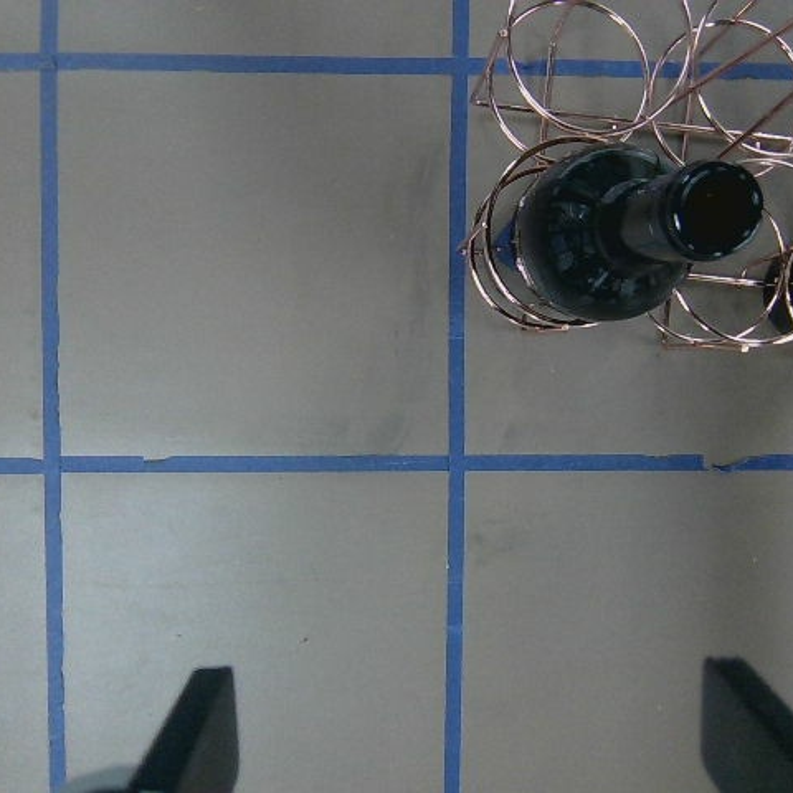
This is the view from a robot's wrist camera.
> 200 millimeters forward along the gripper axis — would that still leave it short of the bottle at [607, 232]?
No.
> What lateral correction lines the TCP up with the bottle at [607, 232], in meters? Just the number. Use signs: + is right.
0.059
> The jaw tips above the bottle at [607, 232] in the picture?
No.
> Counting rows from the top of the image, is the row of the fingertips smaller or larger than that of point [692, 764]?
Smaller.
